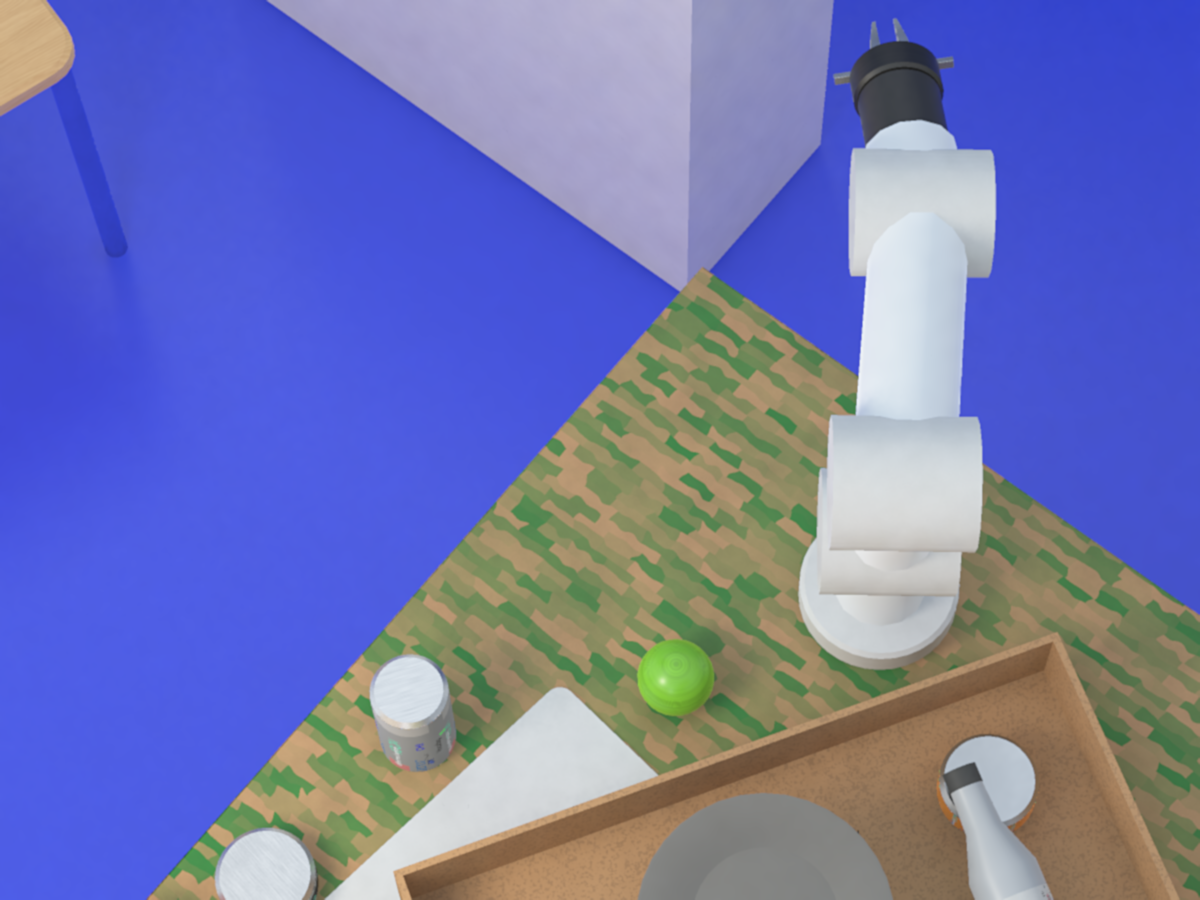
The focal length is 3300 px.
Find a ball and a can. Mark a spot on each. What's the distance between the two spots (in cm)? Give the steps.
Ball: pixel (675, 677), depth ≈ 281.8 cm
Can: pixel (413, 713), depth ≈ 274.8 cm
Difference in the image plane ≈ 22.1 cm
Depth difference = 281.8 - 274.8 = 7.0 cm
Total distance = √(difference in the image plane² + depth difference²) = √(22.1² + 7.0²) = 23.2 cm
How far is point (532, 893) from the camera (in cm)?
280.5
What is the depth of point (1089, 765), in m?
2.835
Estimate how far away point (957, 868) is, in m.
2.807
